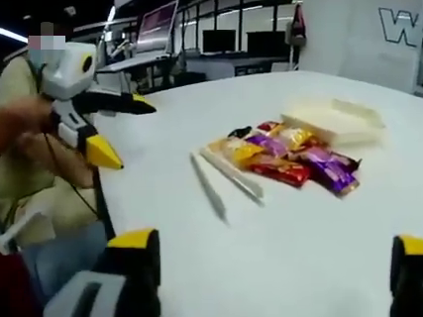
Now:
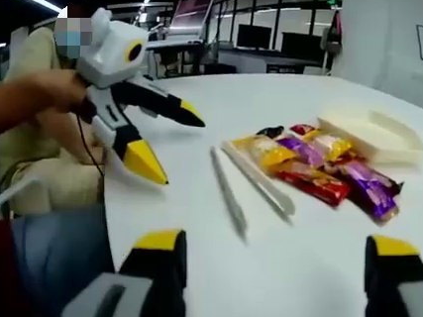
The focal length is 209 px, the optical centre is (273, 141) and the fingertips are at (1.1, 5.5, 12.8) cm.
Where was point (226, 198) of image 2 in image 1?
[208, 193]
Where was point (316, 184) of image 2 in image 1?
[281, 171]
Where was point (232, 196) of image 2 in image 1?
[212, 190]
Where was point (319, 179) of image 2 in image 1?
[283, 166]
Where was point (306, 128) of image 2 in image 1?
[272, 124]
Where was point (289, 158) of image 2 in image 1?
[257, 153]
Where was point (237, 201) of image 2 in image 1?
[216, 193]
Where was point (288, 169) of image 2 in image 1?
[257, 162]
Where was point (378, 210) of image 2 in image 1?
[338, 185]
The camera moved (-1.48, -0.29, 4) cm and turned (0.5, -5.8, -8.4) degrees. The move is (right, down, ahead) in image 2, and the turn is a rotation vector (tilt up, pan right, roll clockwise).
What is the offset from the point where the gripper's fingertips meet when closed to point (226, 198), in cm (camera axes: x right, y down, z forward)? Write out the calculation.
Match in image 1: (208, 193)
Lens distortion: too large to triangulate
Estimated depth ≈ 18.3 cm
Right of the camera ≈ -4.2 cm
Down from the camera ≈ 5.2 cm
Offset = (right, down, depth) − fingertips = (-4.2, 5.2, 18.3) − (1.1, 5.5, 12.8) = (-5.3, -0.3, 5.5) cm
Between the fingers? no
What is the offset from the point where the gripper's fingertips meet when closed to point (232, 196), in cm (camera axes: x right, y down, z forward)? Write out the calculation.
Match in image 1: (212, 190)
Lens distortion: small
Corrected for the turn = (212, 190) rotated by (-0.5, 5.8, 8.4) degrees = (228, 183)
Parallax in y = 183 − 196 = -13 px
Pixels from centre = 183 − 141 = 42 px
Depth = (focal length × move down − pixels from centre × move ahead) ÷ parallax = (209 × (-0.29) − 42 × 4) ÷ (-13) = (-60.61 − 168) ÷ (-13) = -228.61 ÷ (-13) = 17.6 cm
Right of the camera ≈ -3.6 cm
Down from the camera ≈ 4.9 cm
Offset = (right, down, depth) − fingertips = (-3.6, 4.9, 17.6) − (1.1, 5.5, 12.8) = (-4.7, -0.6, 4.8) cm
Between the fingers? no
